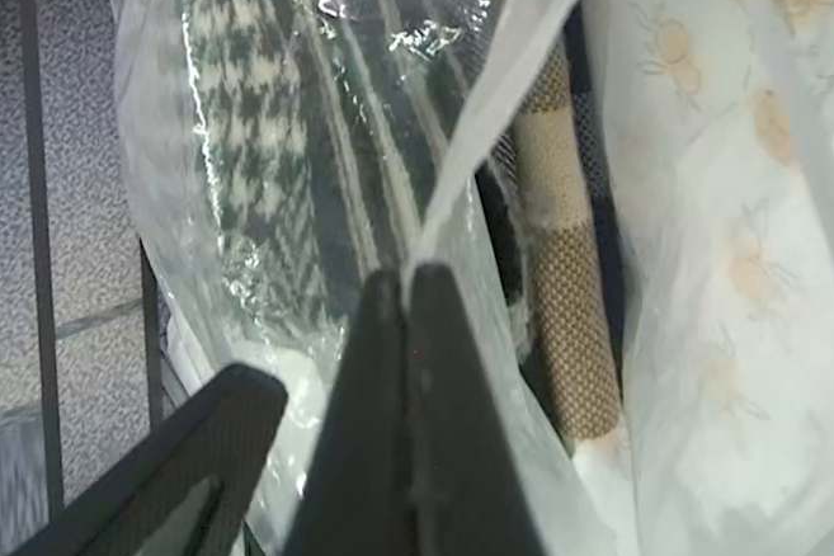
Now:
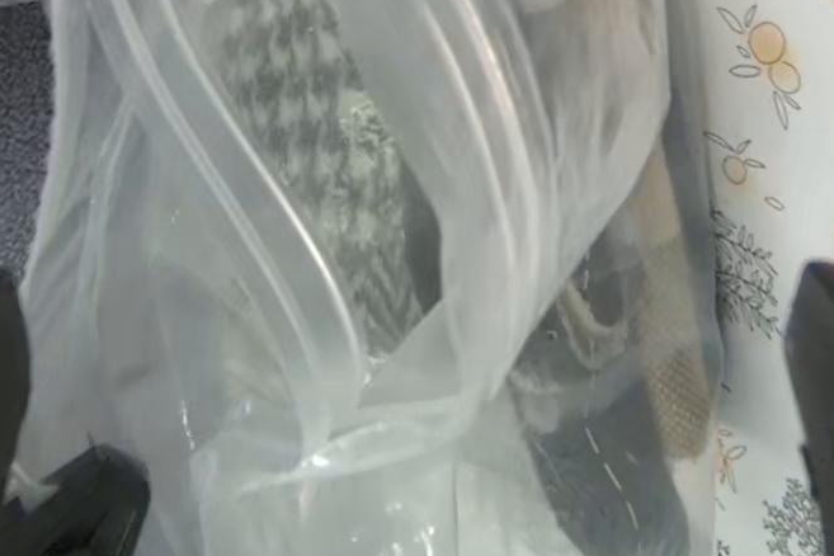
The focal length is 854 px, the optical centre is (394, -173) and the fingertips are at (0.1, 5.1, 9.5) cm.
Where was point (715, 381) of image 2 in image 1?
[618, 373]
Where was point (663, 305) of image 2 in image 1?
[566, 289]
